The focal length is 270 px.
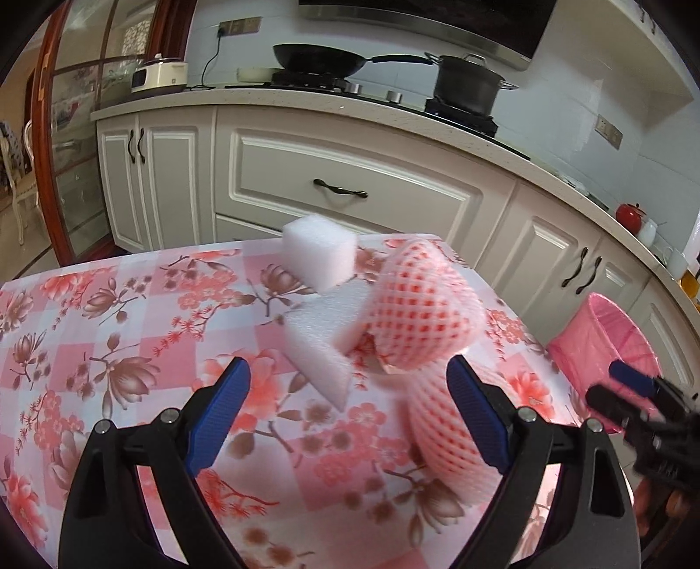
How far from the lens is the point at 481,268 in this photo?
2.002 feet

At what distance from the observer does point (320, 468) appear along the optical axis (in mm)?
155

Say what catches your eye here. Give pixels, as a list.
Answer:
- bench [110,350]

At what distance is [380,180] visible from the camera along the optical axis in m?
0.552

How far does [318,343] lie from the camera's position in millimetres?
178

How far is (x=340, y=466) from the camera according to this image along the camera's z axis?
0.521ft

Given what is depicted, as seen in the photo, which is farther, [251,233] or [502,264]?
[251,233]

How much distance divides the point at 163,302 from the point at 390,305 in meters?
0.224

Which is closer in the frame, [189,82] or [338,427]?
[338,427]

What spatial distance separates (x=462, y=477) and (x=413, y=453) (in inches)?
1.97

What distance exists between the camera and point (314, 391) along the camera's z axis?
0.665 feet

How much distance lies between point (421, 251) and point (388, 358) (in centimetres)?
7.8

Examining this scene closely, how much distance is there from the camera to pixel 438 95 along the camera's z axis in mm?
592

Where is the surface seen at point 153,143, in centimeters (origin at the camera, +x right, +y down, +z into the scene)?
(-63.4, -46.8, 60.9)

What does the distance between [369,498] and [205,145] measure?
2.646 feet

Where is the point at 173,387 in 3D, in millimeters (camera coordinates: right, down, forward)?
(-139, 79, 171)

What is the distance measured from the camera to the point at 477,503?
127 millimetres

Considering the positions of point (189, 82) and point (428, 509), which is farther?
point (189, 82)
